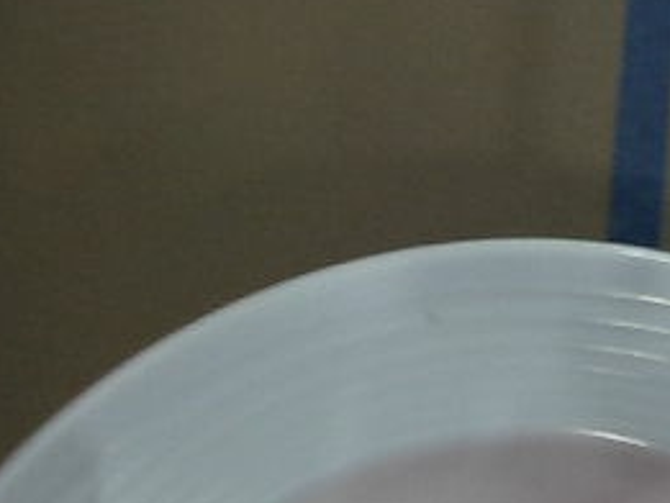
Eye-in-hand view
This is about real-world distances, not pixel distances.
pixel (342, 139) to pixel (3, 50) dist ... 2.6 inches
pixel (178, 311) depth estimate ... 9.1 inches
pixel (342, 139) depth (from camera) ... 9.2 inches
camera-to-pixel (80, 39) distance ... 9.1 inches
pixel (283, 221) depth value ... 9.2 inches
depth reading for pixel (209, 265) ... 9.2 inches
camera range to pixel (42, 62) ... 9.1 inches
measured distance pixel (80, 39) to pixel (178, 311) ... 2.2 inches
